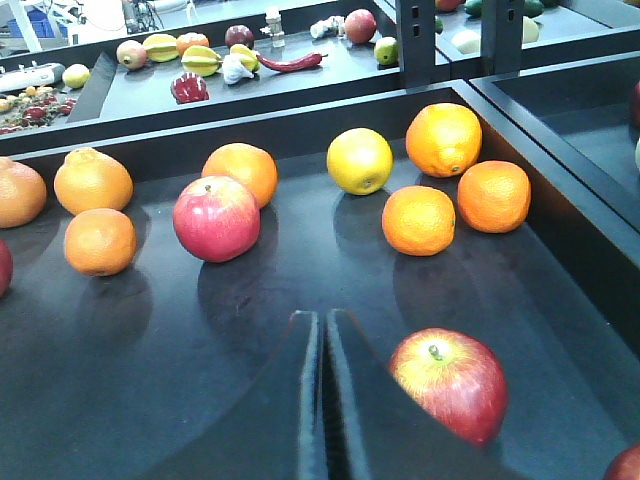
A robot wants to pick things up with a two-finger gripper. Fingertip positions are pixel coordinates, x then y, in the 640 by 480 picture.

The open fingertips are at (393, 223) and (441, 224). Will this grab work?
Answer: No

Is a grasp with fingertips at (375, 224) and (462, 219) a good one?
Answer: Yes

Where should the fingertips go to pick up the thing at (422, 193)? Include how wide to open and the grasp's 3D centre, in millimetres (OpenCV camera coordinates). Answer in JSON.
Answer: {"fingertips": [[379, 216], [459, 228]], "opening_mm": 85, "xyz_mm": [103, -3, 508]}

